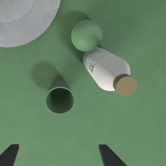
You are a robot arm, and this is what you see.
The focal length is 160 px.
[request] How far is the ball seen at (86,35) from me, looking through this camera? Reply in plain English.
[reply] Its depth is about 326mm.
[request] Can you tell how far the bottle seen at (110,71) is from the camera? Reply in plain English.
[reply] It's about 259mm away.
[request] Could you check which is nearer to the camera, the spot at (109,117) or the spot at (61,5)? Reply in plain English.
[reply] That's the spot at (61,5).
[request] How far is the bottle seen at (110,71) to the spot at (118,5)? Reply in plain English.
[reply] Close to 203mm.
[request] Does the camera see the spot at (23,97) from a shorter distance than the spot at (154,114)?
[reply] Yes.
